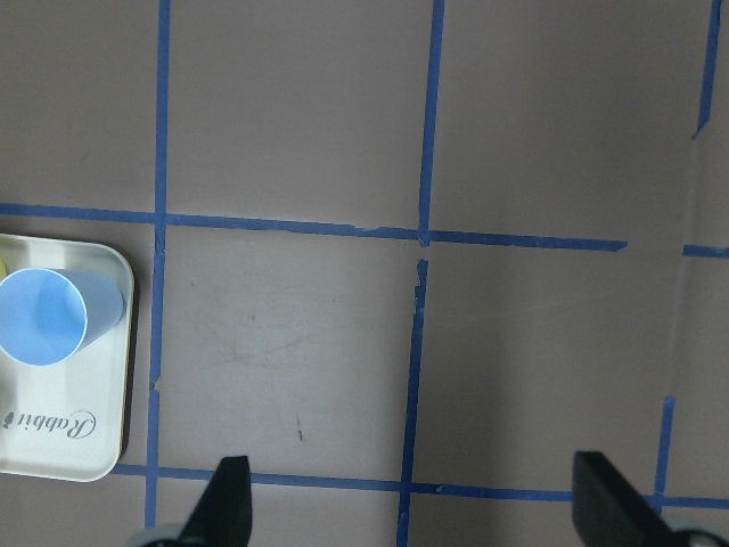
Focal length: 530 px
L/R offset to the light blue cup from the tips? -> left: 0.290 metres
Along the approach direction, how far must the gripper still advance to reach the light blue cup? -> 0.307 metres
